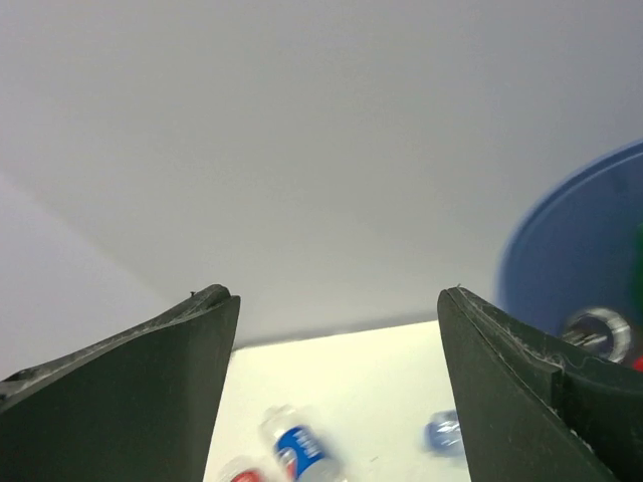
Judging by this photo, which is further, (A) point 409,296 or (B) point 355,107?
(A) point 409,296

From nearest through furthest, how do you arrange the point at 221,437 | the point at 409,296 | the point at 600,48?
the point at 600,48, the point at 409,296, the point at 221,437

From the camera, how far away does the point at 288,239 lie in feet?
2.189

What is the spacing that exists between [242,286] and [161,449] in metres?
0.711

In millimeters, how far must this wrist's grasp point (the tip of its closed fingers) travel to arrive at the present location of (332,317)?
640

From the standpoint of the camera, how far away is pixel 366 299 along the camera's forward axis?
714 millimetres

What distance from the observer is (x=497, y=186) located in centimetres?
48.8

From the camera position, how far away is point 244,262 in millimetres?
742

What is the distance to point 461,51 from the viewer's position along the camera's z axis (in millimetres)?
397

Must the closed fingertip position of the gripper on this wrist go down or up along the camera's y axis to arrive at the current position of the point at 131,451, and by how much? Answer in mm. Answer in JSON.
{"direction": "down", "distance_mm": 19}

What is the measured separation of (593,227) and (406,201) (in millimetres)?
237

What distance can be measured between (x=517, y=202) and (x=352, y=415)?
39.3 cm

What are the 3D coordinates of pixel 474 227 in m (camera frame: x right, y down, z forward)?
(0.193, -0.017, 0.540)

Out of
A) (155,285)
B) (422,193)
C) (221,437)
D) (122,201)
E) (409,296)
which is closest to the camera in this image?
(422,193)

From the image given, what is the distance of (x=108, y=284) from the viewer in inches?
33.05

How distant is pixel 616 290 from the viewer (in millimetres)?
356

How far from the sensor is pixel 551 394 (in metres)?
0.070

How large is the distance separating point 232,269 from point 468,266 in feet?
1.301

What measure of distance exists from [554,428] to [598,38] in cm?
40.1

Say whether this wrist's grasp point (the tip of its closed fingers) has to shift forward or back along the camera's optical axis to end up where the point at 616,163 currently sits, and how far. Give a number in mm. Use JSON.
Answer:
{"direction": "forward", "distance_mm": 176}

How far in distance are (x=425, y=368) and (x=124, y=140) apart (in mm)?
541

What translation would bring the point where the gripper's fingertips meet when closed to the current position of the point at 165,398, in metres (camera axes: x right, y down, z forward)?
(-0.038, 0.015, -0.056)

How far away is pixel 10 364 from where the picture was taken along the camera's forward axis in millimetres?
697

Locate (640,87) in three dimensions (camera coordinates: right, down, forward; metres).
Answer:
(0.284, -0.137, 0.369)

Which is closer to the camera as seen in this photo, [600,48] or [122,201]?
[600,48]

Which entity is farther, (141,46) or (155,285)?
(155,285)

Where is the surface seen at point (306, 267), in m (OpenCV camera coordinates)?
(-0.022, 0.043, 0.701)
